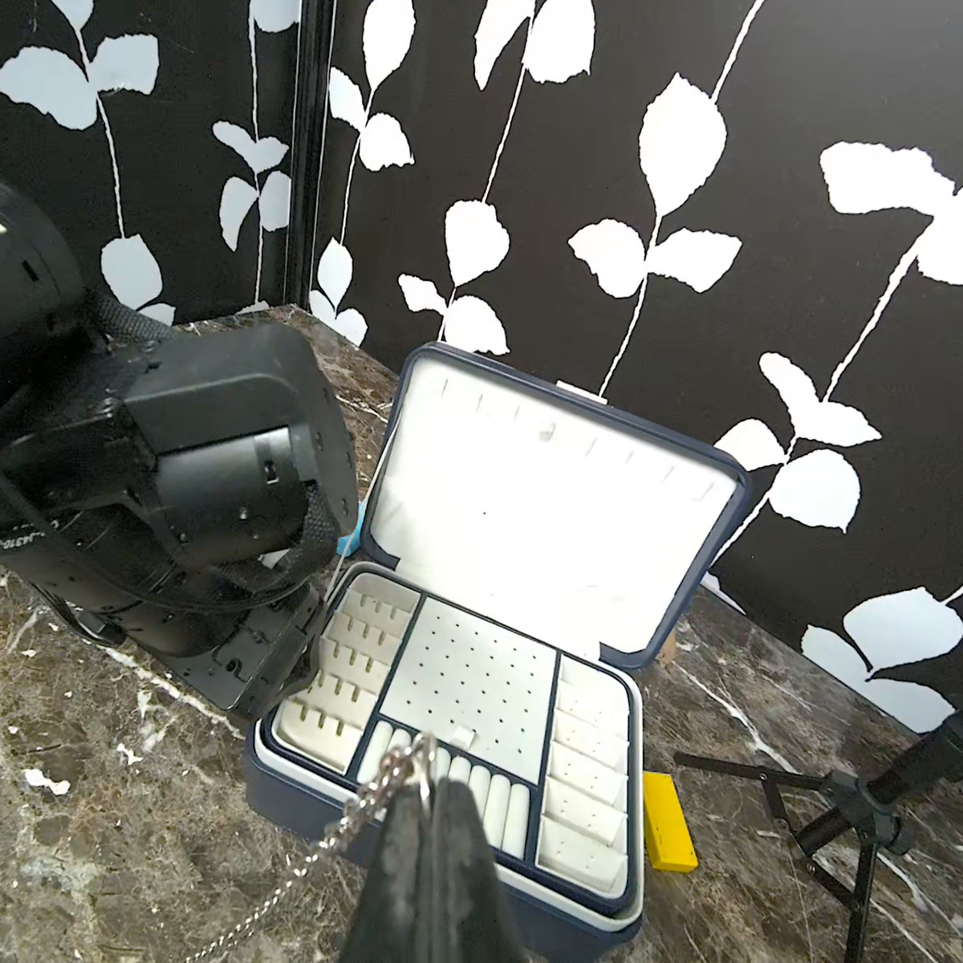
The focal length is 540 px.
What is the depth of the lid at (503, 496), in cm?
35.7
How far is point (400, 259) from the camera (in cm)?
75.7
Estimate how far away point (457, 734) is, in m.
0.33
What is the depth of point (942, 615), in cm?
49.0
